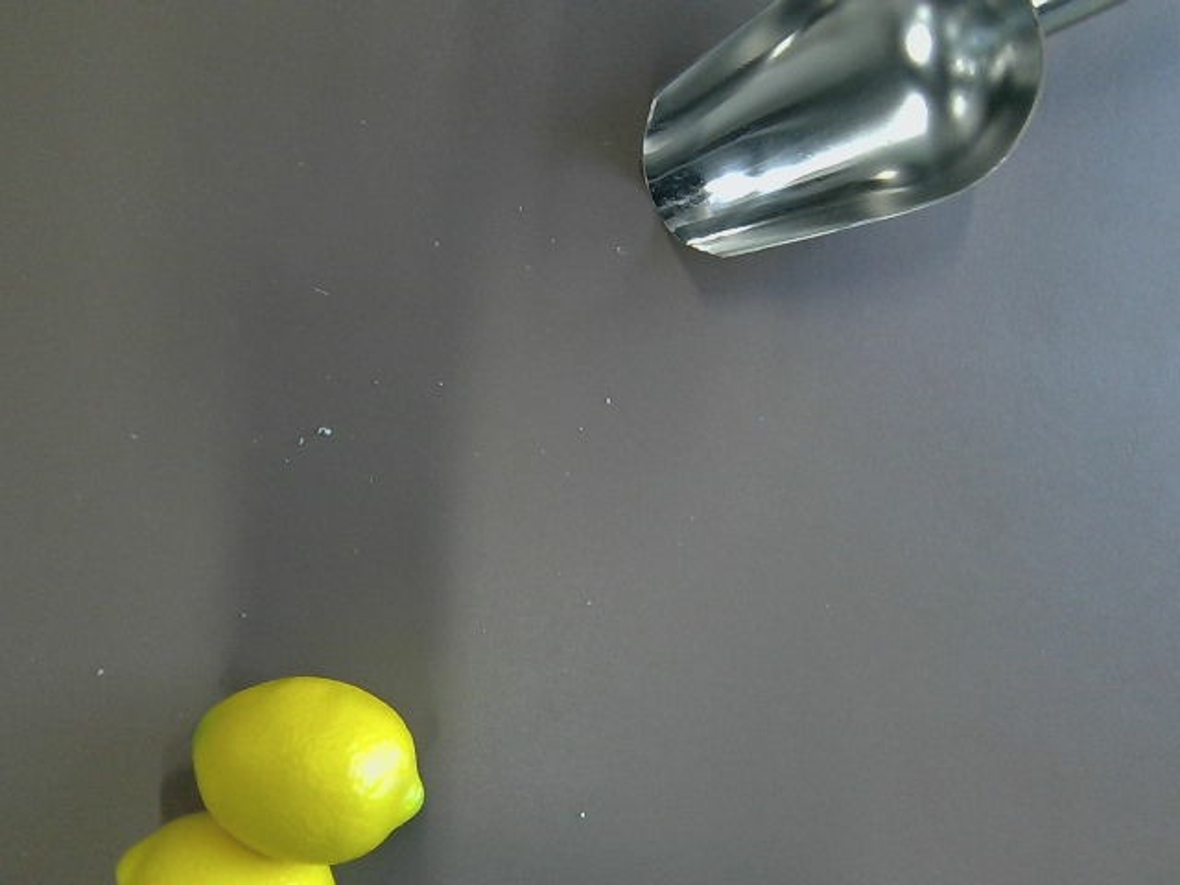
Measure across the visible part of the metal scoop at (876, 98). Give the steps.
Actual size ≈ 15.2 cm
Edges: (642, 155), (1042, 59)
Size in pixels = √((1042 − 642)² + (155 − 59)²) = 411 px
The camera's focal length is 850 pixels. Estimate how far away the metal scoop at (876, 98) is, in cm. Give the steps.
Depth = focal length × actual size / size in pixels = 850 × 15.2 / 411 = 31.4 cm
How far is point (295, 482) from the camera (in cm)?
35.8
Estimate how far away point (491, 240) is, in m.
0.352
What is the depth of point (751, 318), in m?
0.355
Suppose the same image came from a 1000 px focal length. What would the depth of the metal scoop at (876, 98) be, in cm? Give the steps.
Depth = focal length × actual size / size in pixels = 1000 × 15.2 / 411 = 37.0 cm
